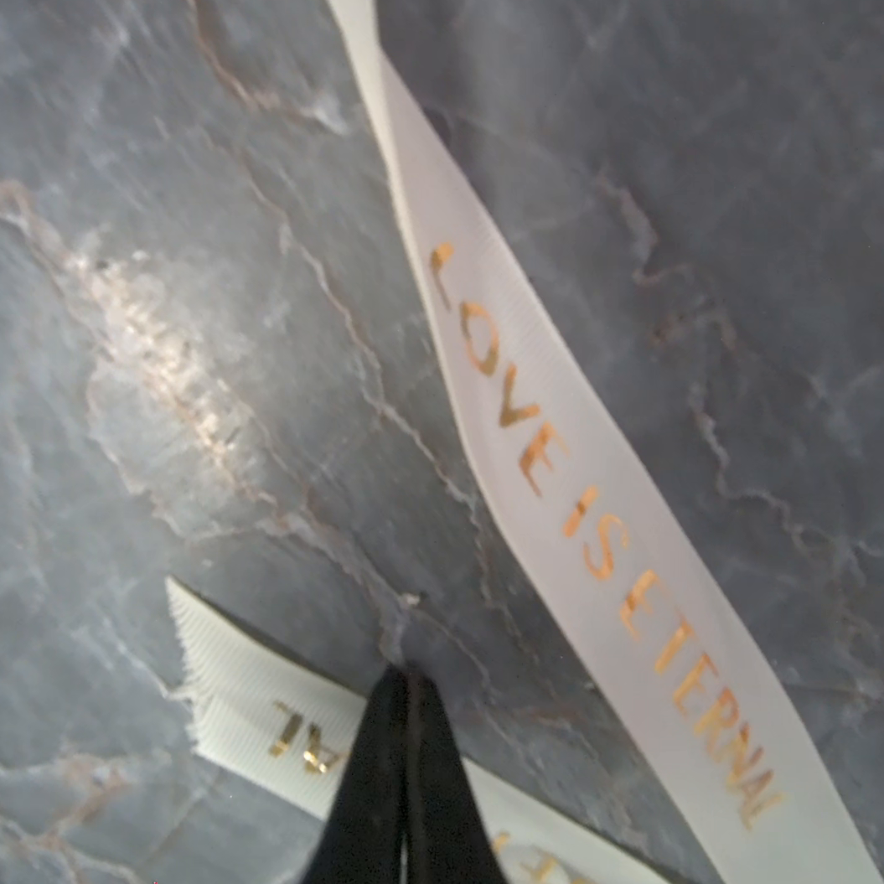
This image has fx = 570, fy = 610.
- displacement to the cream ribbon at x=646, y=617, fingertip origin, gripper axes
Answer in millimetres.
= right 41, up 16, forward 4
